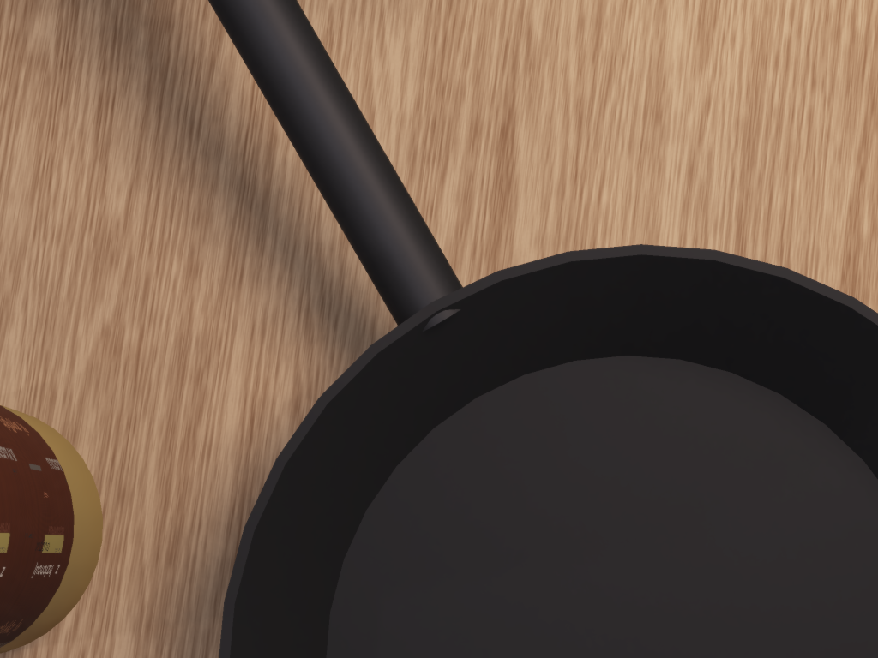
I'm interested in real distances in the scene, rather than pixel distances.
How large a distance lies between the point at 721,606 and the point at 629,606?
2.8 cm

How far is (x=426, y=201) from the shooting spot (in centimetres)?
51.0

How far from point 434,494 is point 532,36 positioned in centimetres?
14.9

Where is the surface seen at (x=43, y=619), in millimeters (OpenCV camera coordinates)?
(-113, 83, 464)

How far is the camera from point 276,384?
0.503 m

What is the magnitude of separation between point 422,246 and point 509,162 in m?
0.064

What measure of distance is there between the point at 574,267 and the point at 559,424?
57 millimetres

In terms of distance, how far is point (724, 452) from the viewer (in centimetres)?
49.6

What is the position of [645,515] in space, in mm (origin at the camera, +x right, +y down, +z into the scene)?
(63, 57, 493)

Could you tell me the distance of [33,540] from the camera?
1.349 feet

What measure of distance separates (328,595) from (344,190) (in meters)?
0.122

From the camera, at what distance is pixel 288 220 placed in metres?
0.510

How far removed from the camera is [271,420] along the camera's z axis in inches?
19.73

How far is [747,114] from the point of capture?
0.514 metres

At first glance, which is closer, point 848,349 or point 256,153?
point 848,349

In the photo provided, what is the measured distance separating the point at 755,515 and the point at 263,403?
0.506 feet

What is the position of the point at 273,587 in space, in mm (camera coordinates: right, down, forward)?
(-47, 74, 463)

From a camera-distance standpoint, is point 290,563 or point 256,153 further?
point 256,153

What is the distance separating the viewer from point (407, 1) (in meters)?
0.519

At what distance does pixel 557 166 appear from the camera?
1.680ft
